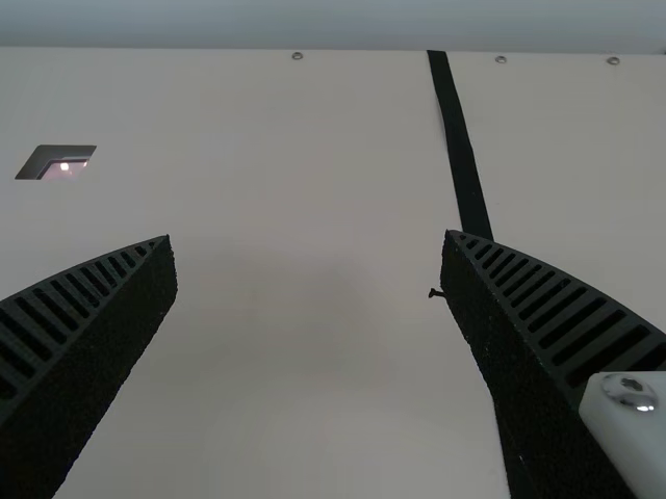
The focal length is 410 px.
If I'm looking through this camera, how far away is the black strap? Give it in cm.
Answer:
36.0 cm
